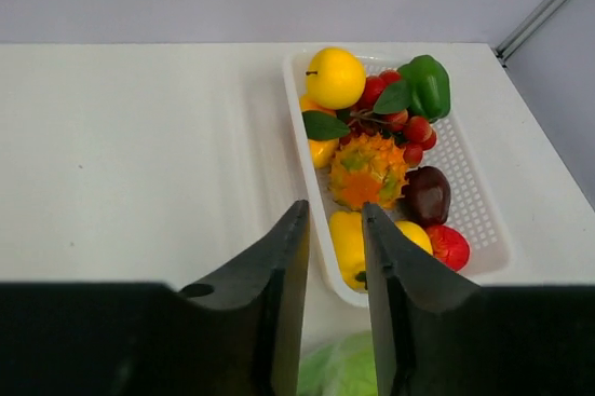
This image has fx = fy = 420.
- tool tip to the yellow pepper at [346, 223], distance please
Reply in plain English.
- Something like 36 centimetres.
